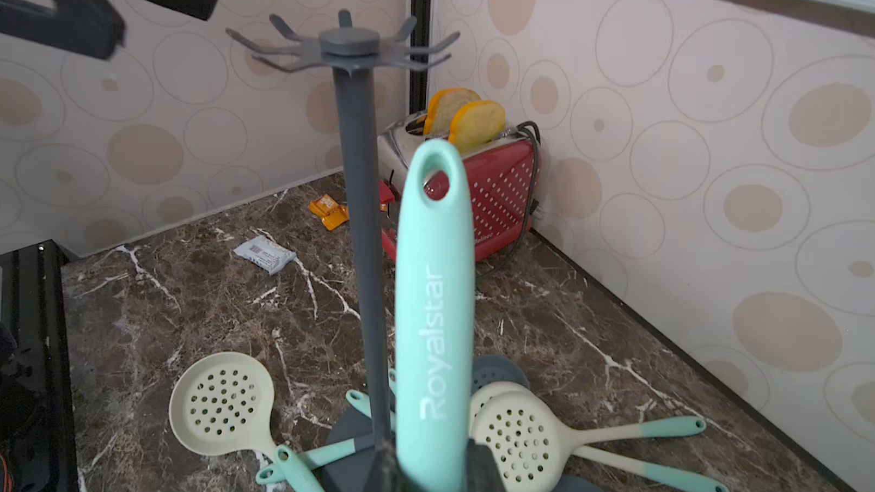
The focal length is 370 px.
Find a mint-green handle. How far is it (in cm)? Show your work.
Pixel: (436, 225)
Opposite edges: (394, 363), (471, 364)
Apparent span = √((471 - 394)² + (364 - 363)²) = 77 px
Physical span ≈ 1.9 cm
Depth = focal length × physical span / apparent span = 370 × 1.9 / 77 = 9.1 cm
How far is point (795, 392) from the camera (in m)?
0.479
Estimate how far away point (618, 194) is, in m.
0.583
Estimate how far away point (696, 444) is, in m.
0.461
